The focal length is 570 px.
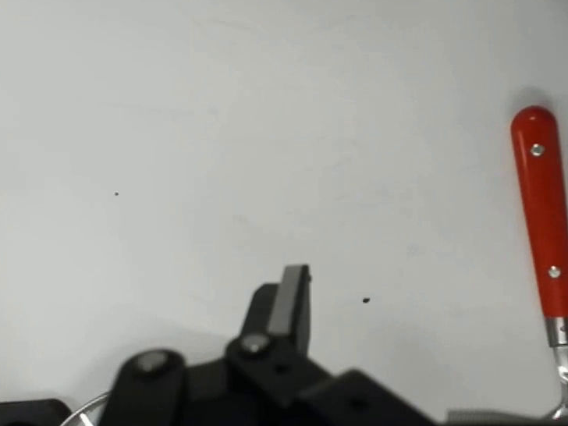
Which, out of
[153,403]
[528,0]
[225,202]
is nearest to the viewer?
[153,403]

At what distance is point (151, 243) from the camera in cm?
31.0

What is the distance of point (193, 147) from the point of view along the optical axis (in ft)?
0.946

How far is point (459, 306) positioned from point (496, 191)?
0.055 meters

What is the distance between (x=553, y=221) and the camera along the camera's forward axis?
220mm

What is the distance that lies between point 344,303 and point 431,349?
4.6 cm

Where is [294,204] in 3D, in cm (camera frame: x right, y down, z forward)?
(0.5, -0.4, 27.3)

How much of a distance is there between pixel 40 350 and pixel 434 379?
234 millimetres

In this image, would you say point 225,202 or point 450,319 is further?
point 225,202

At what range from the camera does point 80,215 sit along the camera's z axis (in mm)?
325

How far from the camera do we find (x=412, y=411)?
8.7 centimetres

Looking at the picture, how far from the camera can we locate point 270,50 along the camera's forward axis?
262 millimetres

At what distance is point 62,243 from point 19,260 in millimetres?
34

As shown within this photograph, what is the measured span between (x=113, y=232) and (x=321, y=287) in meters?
0.118

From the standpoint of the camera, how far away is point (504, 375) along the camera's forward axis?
0.819ft

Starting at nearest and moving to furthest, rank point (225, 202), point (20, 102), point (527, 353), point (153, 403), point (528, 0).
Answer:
point (153, 403)
point (528, 0)
point (527, 353)
point (225, 202)
point (20, 102)

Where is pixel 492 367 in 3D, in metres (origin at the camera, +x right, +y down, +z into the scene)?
(0.095, 0.071, 0.251)

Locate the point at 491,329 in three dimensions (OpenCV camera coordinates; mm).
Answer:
(93, 53, 248)

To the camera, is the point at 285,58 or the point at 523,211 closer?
the point at 523,211

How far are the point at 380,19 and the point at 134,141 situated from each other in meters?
0.138

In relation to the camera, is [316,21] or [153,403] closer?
[153,403]

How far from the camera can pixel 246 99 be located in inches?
10.69

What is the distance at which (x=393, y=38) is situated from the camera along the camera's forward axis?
239 millimetres
